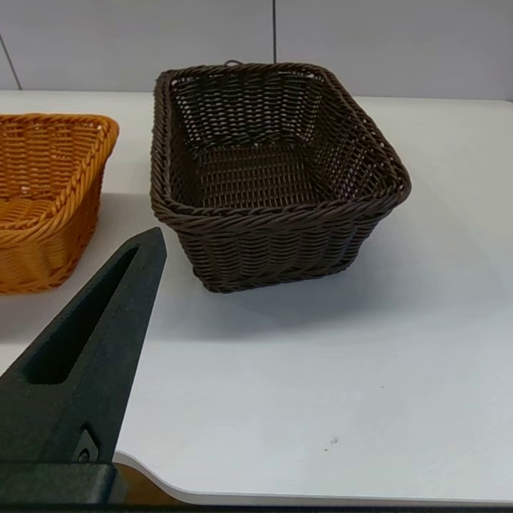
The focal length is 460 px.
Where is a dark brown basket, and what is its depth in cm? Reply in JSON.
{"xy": [280, 177], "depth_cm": 52.6}
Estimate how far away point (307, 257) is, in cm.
37.3
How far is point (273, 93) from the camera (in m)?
0.549
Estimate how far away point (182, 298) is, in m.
0.386
